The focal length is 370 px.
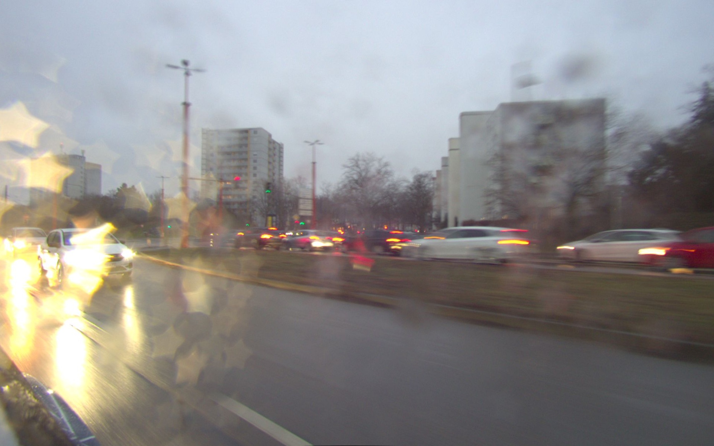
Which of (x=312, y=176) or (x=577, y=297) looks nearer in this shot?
(x=577, y=297)

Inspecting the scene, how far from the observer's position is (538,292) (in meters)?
8.37

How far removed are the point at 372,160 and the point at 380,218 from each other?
467 inches

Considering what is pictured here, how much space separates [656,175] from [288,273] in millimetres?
33383

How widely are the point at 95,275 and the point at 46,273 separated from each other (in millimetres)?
1685

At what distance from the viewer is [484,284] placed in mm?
9517

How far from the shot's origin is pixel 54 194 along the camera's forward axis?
5712 cm

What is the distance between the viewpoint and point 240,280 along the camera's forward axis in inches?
397

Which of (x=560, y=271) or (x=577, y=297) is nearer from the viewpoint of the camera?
(x=577, y=297)

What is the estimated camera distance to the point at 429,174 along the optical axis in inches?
2013

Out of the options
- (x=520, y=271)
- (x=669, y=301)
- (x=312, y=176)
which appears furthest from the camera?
(x=312, y=176)

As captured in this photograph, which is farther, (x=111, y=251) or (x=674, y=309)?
(x=111, y=251)

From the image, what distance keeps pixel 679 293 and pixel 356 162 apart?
64.4 meters

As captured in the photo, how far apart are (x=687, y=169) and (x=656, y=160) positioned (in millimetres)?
2504

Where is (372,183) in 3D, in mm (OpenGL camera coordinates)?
(3831, 6851, -67295)

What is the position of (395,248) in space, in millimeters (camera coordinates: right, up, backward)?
(2486, -1452, -20887)

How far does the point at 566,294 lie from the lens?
323 inches

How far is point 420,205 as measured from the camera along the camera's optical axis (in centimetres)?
5076

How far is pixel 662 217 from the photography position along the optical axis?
28698mm

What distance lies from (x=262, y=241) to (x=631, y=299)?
2068cm

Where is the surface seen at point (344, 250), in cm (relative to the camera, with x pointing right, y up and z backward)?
(-43, -172, -2290)

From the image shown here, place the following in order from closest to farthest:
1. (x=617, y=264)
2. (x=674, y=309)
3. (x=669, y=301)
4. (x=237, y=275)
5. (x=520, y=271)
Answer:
(x=674, y=309)
(x=669, y=301)
(x=237, y=275)
(x=520, y=271)
(x=617, y=264)

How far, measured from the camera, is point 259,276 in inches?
391
